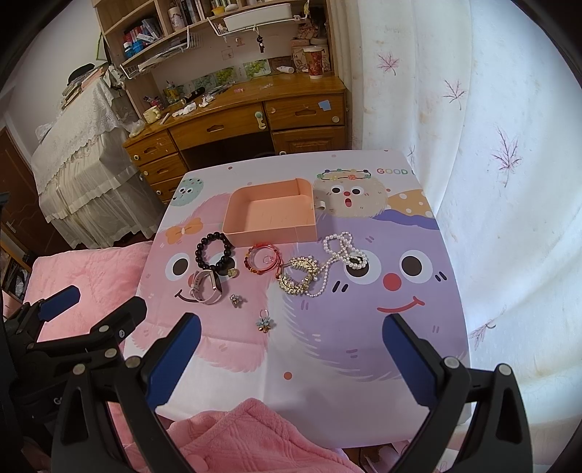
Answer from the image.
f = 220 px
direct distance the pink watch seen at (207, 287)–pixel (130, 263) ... 18.6 inches.
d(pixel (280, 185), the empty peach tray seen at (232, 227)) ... 5.3 inches.
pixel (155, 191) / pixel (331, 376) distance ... 60.2 inches.
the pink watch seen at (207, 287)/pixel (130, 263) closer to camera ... The pink watch seen at (207, 287).
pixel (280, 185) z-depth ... 18.2 inches.
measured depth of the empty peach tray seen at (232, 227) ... 17.4 inches.
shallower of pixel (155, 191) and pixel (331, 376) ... Pixel (331, 376).
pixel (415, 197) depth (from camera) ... 17.3 inches.
